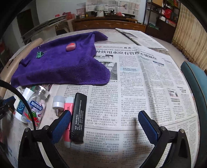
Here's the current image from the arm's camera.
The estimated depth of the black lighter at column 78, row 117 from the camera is 0.111 m.
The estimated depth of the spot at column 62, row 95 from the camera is 0.144 m.
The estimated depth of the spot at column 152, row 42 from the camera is 0.301 m.
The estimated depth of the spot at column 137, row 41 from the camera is 0.280 m.
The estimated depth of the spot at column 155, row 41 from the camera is 0.326 m.
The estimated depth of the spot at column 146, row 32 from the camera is 1.518 m.
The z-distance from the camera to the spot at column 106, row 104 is 0.136 m.
